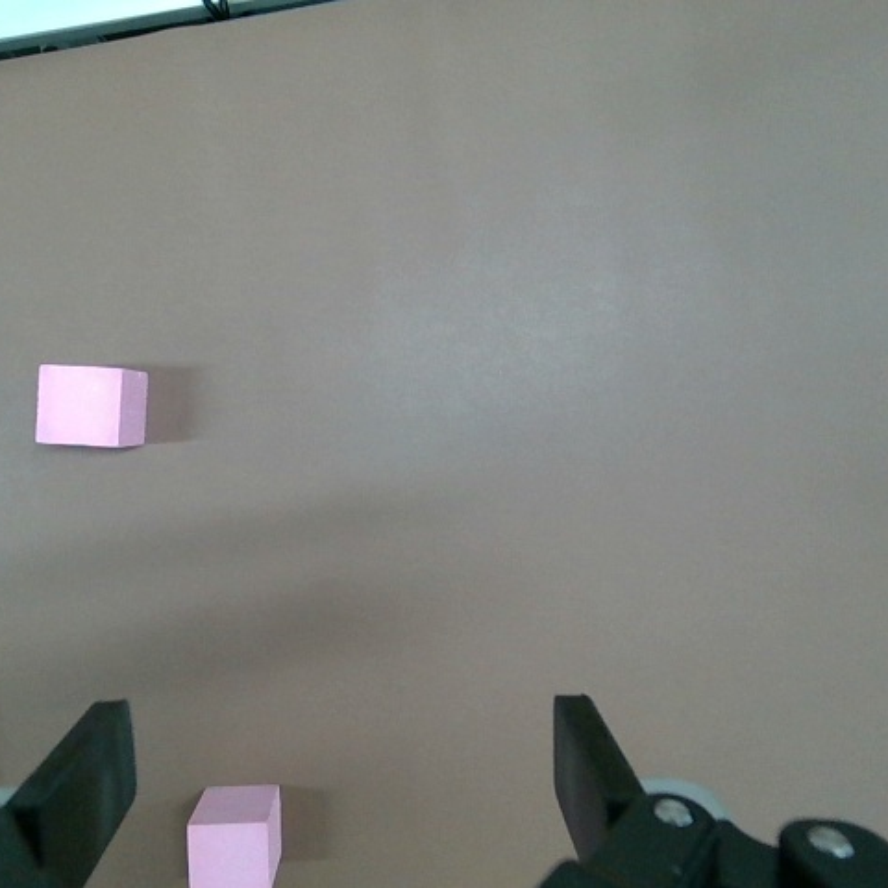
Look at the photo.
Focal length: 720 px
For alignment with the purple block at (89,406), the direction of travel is left.
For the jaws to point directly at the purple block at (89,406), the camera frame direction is up.
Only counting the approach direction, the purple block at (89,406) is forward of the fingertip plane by 375 mm.
